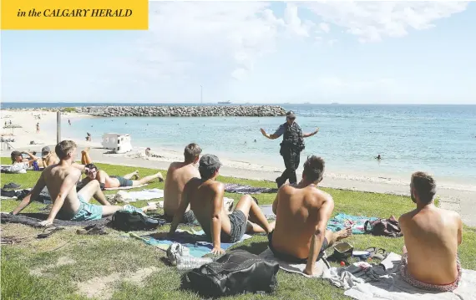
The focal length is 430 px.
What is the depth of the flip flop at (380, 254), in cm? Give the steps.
Edge pixels: (375, 251), (387, 254)
Actual span ≈ 18.0 cm
Span in pixels = √((387 - 375)² + (254 - 251)²) = 12 px
Depth = focal length × actual span / span in pixels = 430 × 18.0 / 12 = 645.0 cm
